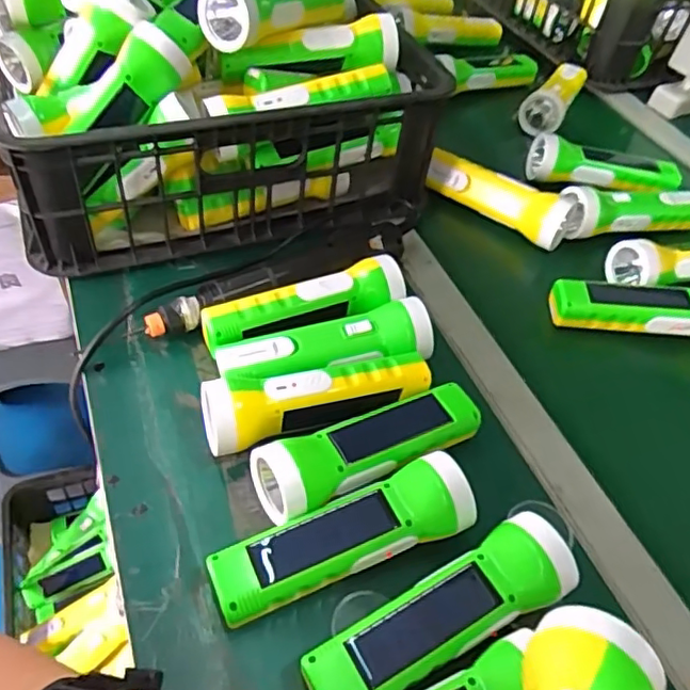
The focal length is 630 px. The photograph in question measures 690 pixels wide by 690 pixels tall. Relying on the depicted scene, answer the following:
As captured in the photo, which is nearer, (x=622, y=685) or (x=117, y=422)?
(x=622, y=685)

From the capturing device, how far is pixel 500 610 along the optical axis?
0.370 metres

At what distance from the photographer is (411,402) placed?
18.67 inches

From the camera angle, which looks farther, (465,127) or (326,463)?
(465,127)

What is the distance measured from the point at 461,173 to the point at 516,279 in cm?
13.1

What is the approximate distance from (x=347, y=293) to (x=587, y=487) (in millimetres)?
238

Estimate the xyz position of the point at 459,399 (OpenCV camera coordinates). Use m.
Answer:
(0.086, 0.041, 0.482)

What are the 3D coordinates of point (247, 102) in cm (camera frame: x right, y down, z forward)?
(-8.3, -20.7, 54.1)

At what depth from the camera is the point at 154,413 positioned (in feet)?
1.575

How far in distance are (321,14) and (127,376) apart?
38.7cm

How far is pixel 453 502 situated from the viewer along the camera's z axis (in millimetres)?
412

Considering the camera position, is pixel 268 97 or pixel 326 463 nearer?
pixel 326 463

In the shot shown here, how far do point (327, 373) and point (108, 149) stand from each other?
0.802 feet

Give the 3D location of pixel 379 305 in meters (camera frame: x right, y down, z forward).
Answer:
(0.028, -0.033, 0.531)

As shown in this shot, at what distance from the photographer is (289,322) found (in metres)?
0.513

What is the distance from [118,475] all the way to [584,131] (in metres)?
0.866

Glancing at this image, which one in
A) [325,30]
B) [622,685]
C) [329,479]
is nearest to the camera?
[622,685]

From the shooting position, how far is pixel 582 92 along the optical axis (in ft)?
3.074

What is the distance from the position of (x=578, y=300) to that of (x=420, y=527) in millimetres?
287

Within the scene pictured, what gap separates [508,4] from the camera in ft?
3.563

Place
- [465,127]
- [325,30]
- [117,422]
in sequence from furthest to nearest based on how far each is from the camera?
[465,127]
[325,30]
[117,422]

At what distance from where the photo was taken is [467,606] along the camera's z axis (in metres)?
0.371

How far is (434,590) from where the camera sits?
1.231 feet
